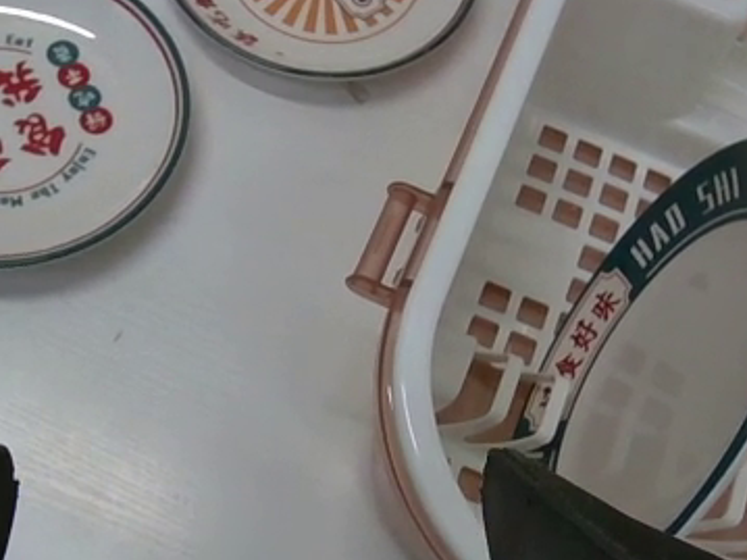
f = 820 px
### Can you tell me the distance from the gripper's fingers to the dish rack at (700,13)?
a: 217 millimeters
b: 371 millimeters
b

